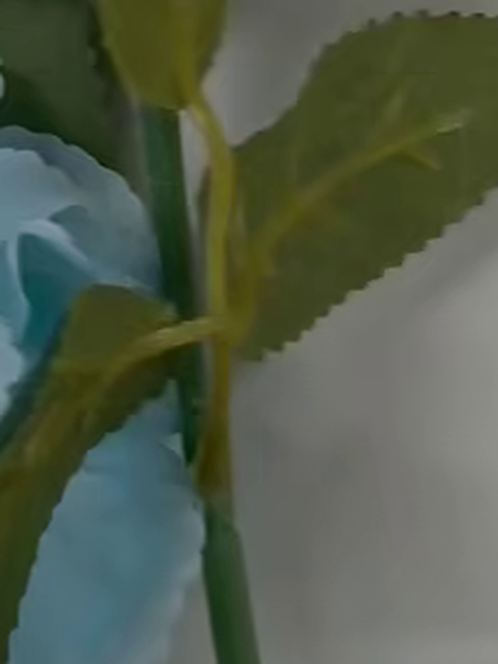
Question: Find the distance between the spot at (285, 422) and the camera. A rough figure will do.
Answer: 13 cm

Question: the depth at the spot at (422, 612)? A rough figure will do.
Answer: 13 cm

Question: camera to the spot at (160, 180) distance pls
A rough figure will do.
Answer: 13 cm

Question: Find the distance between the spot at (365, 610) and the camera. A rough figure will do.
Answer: 13 cm

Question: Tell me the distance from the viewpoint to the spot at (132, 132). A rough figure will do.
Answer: 13 cm

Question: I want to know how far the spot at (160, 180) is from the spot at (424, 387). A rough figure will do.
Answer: 5 cm

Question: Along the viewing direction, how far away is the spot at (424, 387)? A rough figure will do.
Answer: 12 cm

